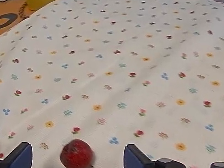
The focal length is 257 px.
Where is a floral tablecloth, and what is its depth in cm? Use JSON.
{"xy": [156, 66], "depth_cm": 26.3}
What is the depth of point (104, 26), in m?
0.360
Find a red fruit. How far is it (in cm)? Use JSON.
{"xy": [76, 155], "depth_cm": 18.3}
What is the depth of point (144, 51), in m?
0.296
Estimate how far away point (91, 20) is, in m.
0.377
